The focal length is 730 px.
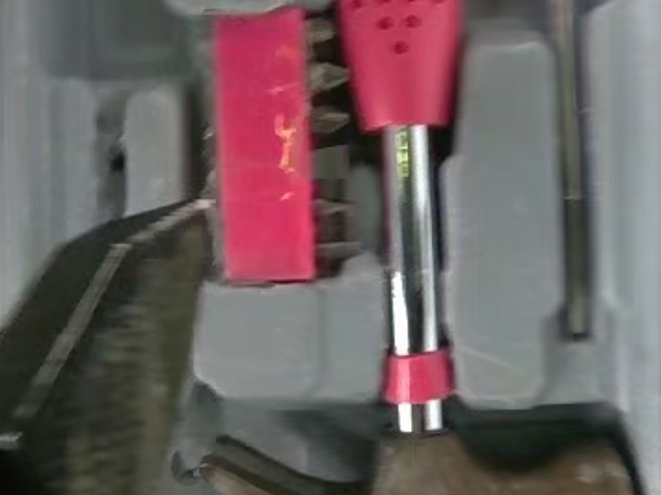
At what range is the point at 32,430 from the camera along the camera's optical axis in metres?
0.061

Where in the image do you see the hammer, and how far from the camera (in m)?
(390, 12), 0.122 m

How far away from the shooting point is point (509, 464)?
5.18 inches

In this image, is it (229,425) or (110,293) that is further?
(229,425)

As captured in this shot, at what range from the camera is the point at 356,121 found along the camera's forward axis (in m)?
0.131

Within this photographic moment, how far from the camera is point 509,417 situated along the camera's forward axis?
0.132 meters

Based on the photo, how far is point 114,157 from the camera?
13.7 centimetres

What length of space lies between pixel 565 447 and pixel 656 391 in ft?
0.062

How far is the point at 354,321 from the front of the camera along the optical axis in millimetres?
133

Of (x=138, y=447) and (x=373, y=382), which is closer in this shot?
(x=138, y=447)

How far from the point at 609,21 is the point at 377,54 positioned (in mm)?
41

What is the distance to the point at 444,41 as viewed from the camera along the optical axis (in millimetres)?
122

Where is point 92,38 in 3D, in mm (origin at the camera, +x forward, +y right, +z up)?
(136, -44, 39)

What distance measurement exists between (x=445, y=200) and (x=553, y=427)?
0.149 ft

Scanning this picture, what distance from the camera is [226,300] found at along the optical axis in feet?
0.443

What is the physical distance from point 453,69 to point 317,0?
0.027 m

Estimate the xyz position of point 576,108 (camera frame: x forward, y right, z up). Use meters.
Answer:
(0.124, 0.044, 0.024)
